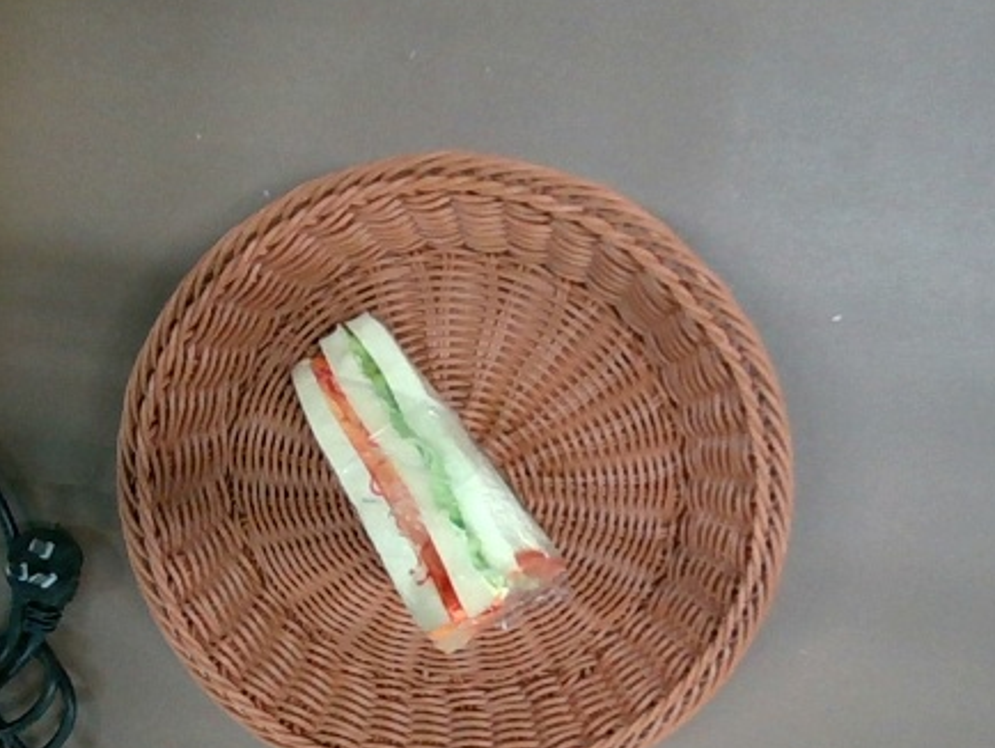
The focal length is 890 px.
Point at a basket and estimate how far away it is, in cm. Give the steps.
Location: (688, 370)
Edge pixels: (118, 477), (792, 477)
Apparent size = 792 - 118 = 674 px
Physical size ≈ 29.1 cm
Depth = focal length * physical size / apparent size = 890 * 29.1 / 674 = 38.4 cm
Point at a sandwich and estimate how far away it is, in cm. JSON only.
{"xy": [416, 480], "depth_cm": 34.2}
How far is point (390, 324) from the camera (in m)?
0.407
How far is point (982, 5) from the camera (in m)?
0.370
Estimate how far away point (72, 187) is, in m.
0.411
